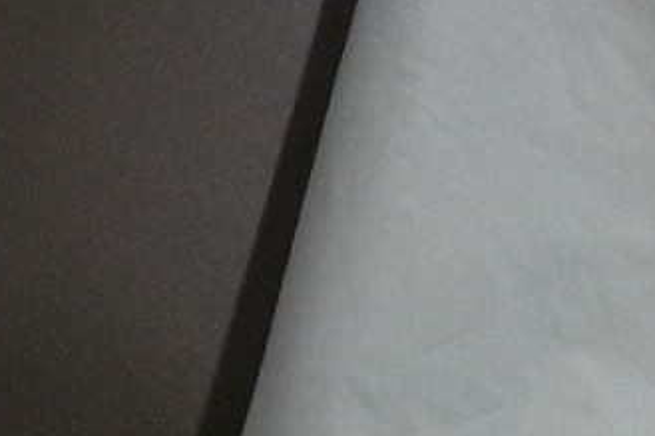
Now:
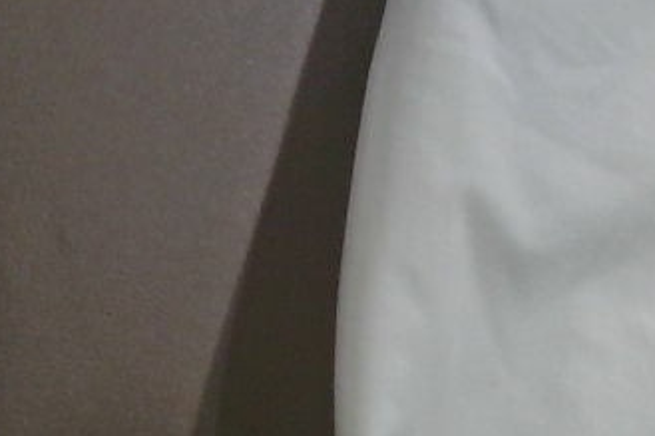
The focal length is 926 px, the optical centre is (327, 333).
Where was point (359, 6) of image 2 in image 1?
[242, 391]
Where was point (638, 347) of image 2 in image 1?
out of view
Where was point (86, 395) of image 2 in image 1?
out of view
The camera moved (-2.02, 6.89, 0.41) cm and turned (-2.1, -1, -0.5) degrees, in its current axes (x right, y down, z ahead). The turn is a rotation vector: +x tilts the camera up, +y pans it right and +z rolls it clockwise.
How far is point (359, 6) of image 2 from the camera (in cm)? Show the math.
Same point in image 1: (242, 391)
Lens distortion: small
With the camera's turn undone = (242, 391) rotated by (2.1, 1, 0.5) degrees = (258, 356)
Disparity in y = 356 - 6 = 350 px
Pixels from centre = 356 - 333 = 23 px
Depth = (focal length * move down - pixels from centre * move ahead) / disparity = (926 * 6.89 - 23 * 0.41) / 350 = (6380.14 - 9.43) / 350 = 6370.71 / 350 = 18.2 cm
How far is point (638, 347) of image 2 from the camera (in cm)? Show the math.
Same point in image 1: out of view, so can't triangulate
Estimated depth ≈ 20.0 cm
